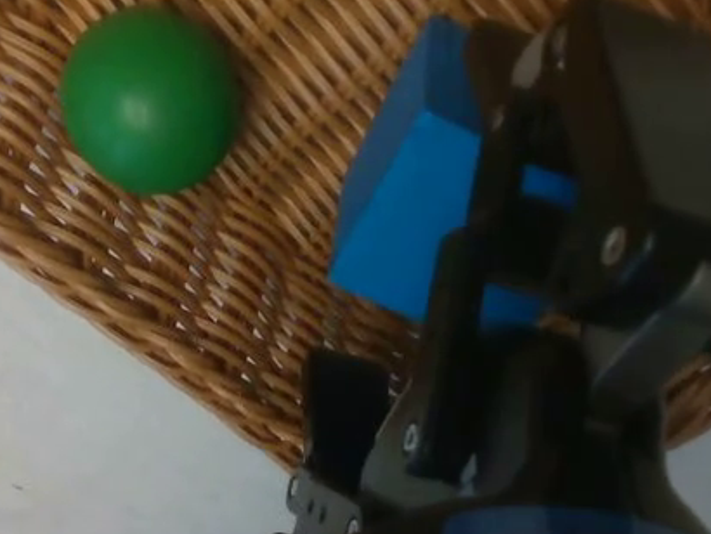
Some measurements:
Q: Suppose two grippers wait at opposite side edges of the image. Which one, right or left, has the longer reach to the green ball?
A: Right
Q: Would the green ball be in the half of this photo touching the neighbouring image if the neighbour went on the right?
A: No
